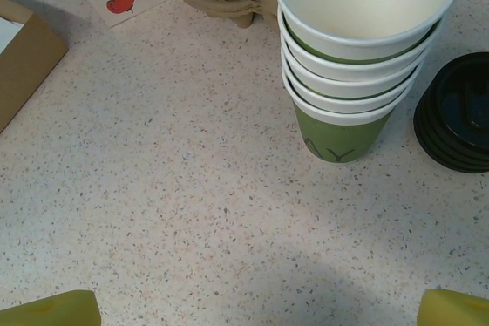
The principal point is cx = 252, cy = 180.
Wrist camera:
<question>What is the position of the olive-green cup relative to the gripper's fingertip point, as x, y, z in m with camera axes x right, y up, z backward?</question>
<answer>(0.064, 0.066, -0.157)</answer>
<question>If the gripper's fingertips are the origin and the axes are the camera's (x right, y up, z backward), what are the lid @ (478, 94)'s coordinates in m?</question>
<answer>(0.184, 0.105, -0.184)</answer>
